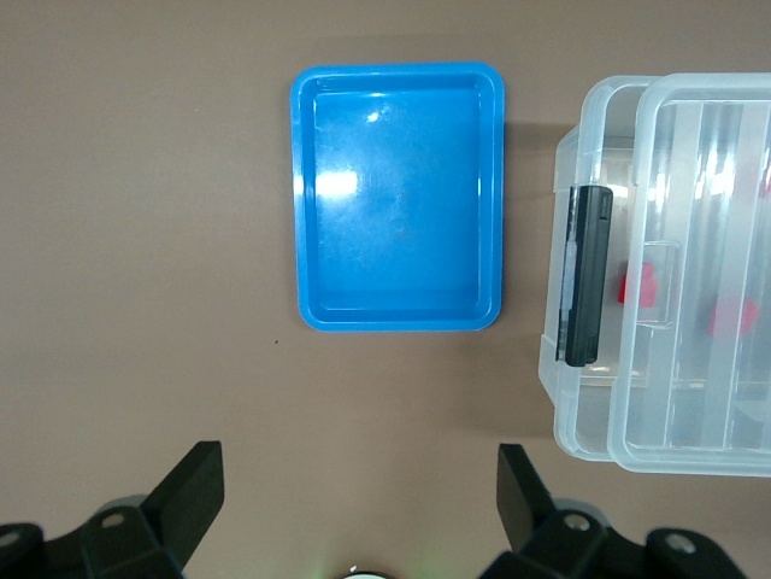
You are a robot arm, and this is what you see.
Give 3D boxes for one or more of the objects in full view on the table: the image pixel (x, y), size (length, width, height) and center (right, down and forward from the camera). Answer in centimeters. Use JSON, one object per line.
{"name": "blue plastic tray", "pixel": [398, 169], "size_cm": [33.2, 26.1, 2.7], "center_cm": [1.6, -11.1, 60.4]}

